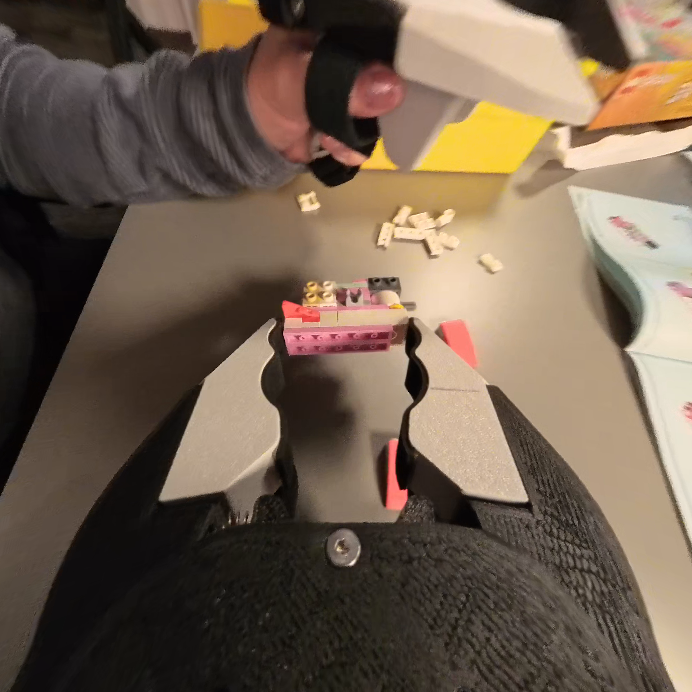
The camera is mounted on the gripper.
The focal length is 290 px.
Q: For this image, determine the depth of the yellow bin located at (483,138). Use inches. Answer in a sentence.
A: The depth of the yellow bin located at (483,138) is 10.1in.
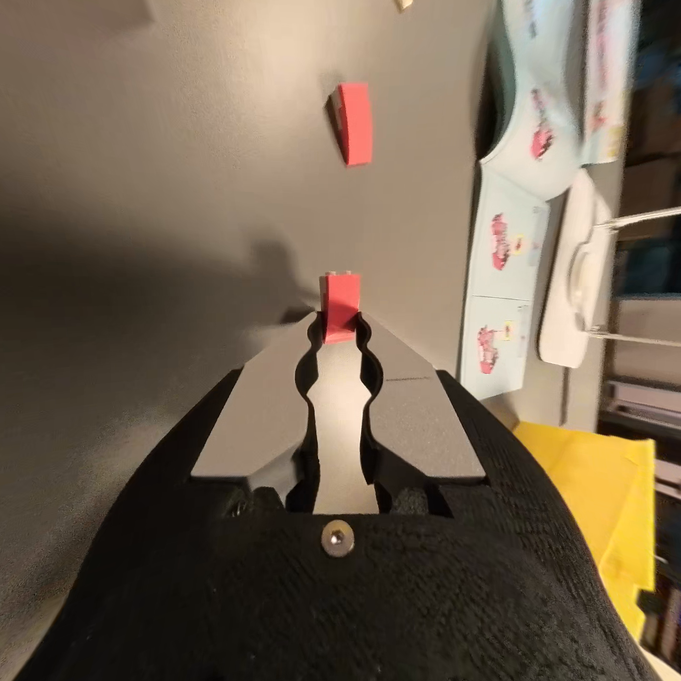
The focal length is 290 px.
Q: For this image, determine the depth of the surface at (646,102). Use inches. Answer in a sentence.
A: The depth of the surface at (646,102) is 76.5in.
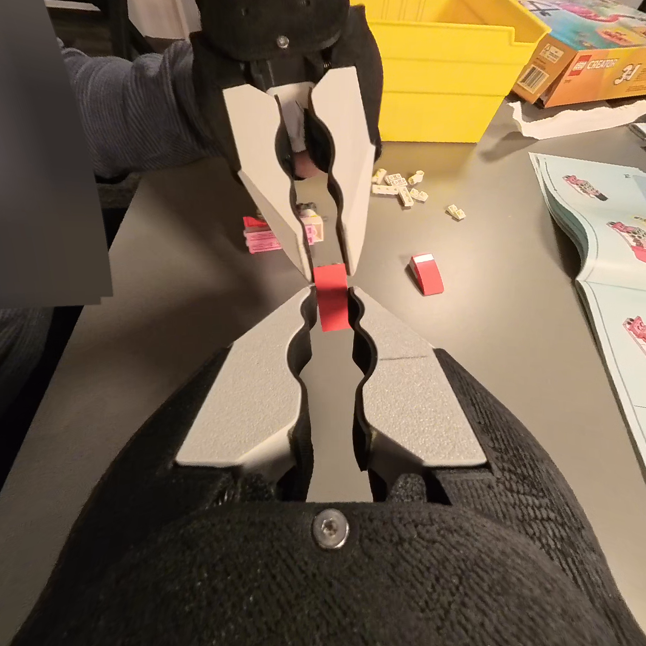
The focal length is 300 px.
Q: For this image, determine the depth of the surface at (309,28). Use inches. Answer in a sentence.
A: The depth of the surface at (309,28) is 5.7in.
